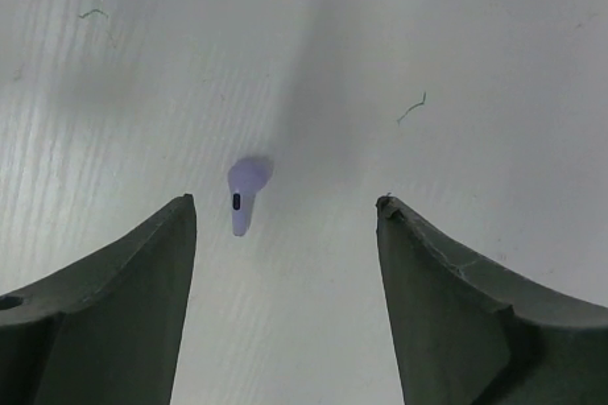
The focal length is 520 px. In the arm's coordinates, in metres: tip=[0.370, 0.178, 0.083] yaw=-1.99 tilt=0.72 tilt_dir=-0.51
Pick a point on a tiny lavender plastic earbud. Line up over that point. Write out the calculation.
Tiny lavender plastic earbud: pixel (249, 173)
Spot straight below the gripper: (274, 158)
Gap right in the picture: about -0.010 m
Gap up in the picture: about -0.005 m
Picture right, in the arm's axes = (cos(yaw), sin(yaw)) = (cos(-1.99), sin(-1.99)) = (-0.407, -0.913)
Picture up, in the arm's axes = (-sin(yaw), cos(yaw)) = (0.913, -0.407)
Move = gap right * picture right + gap up * picture up = -0.010 * (-0.407, -0.913) + (-0.005) * (0.913, -0.407) = (0.000, 0.011) m
New position = tip + move = (0.370, 0.178) + (0.000, 0.011) = (0.370, 0.189) m
Distance to move = sqrt(0.000^2 + 0.011^2) = 0.011 m
Lined up to begin with (within 0.02 m)? 0.011 < 0.02, so yes
